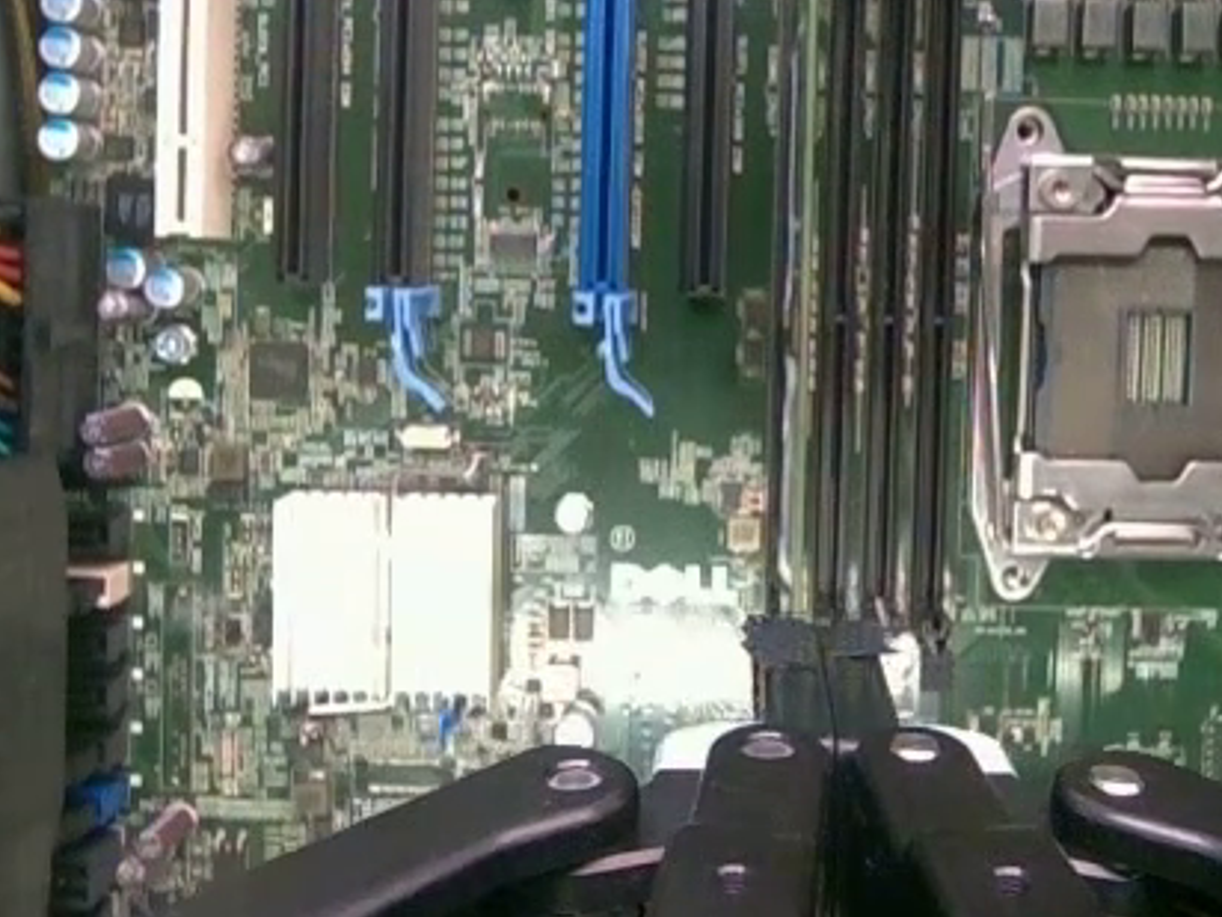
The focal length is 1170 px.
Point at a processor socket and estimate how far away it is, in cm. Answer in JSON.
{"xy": [1146, 351], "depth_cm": 24.5}
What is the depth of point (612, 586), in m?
0.24
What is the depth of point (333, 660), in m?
0.23
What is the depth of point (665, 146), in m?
0.24
